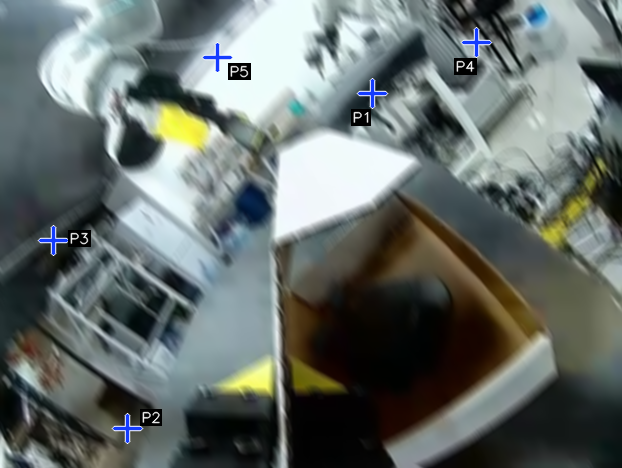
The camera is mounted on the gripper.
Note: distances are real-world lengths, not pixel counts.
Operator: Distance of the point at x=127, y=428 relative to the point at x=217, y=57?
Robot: Close to 5.74 meters.
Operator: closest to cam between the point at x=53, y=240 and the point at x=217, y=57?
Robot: Looks like the point at x=53, y=240.
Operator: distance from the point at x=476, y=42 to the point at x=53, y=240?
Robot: Approximately 6.17 meters.
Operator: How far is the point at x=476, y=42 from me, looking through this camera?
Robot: Looks like 2.34 meters.
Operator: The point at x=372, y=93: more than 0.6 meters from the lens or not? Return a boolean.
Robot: True
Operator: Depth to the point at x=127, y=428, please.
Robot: Looks like 2.56 meters.
